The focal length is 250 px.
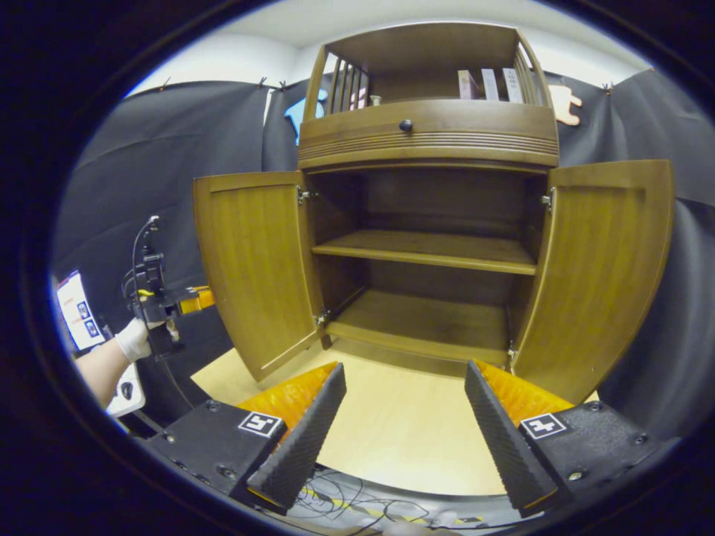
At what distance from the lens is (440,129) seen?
0.363 meters

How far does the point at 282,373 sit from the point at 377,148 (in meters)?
0.738

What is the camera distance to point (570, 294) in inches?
9.13

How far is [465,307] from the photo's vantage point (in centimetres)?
75.5

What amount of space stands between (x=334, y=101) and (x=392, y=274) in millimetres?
749

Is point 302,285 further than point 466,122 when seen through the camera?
Yes

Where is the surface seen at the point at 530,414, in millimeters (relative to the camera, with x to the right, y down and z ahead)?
(69, 73, 62)

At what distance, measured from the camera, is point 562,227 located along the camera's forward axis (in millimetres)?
265

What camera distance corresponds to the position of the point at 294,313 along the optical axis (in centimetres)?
59.6

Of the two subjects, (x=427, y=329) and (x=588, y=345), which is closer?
(x=588, y=345)

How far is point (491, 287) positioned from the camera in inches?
29.25

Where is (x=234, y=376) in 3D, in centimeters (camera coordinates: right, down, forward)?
(-42.0, 38.2, 62.3)

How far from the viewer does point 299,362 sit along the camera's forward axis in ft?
2.337

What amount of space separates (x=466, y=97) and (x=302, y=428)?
0.876 m

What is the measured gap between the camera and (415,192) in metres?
0.787

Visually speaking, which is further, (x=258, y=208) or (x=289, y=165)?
(x=289, y=165)

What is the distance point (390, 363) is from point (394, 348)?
3.82 inches

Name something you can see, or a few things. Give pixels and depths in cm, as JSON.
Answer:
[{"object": "cabinet", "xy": [428, 141], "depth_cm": 38.2}, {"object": "bare shelves", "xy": [427, 252], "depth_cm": 51.1}]
